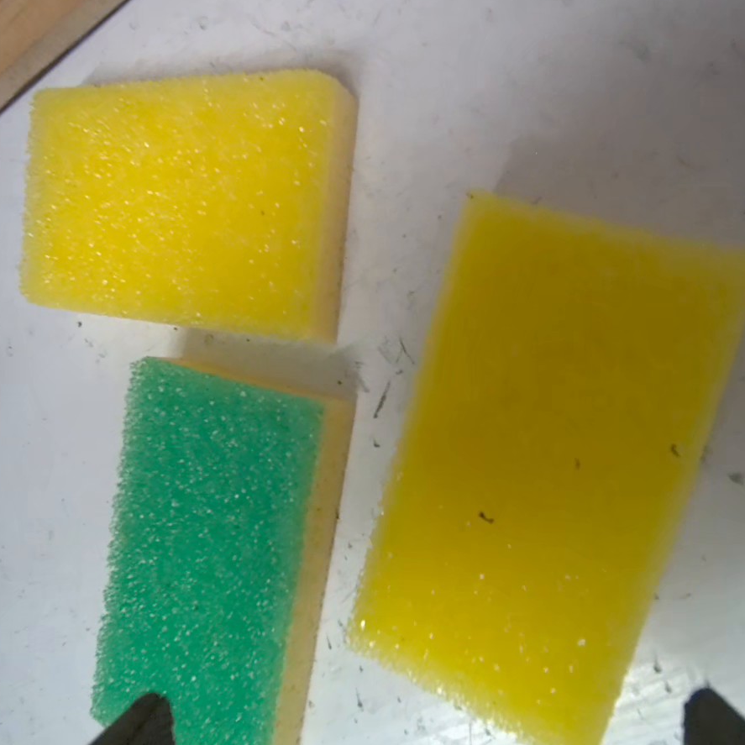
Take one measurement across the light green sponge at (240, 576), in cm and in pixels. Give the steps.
True size ~ 7.2 cm
Opposite edges: (108, 556), (325, 590)
Size in the image = sqrt((325 - 108)**2 + (590 - 556)**2) = 220 px
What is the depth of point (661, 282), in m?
0.12
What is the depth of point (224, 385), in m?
0.17
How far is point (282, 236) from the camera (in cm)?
15.7
